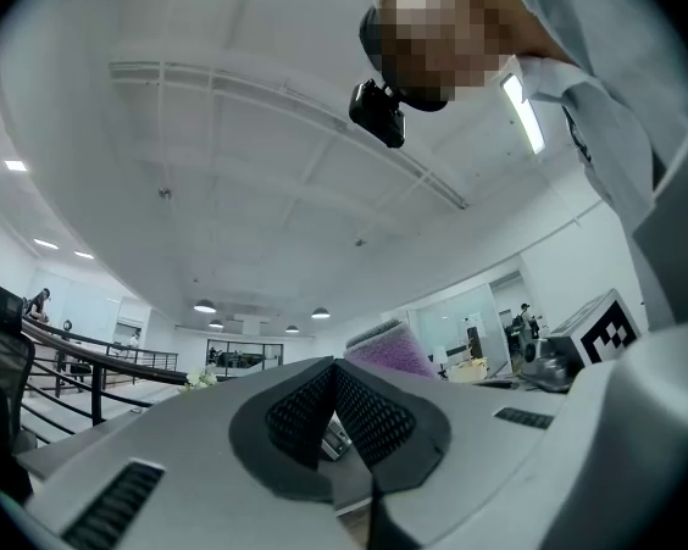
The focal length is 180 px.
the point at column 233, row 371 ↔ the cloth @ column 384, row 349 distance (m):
7.49
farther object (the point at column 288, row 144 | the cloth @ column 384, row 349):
point at column 288, row 144
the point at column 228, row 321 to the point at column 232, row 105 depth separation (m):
4.73
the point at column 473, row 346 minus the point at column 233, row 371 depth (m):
-2.79
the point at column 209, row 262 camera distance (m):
4.10
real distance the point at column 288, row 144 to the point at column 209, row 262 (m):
3.75
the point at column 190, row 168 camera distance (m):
1.96
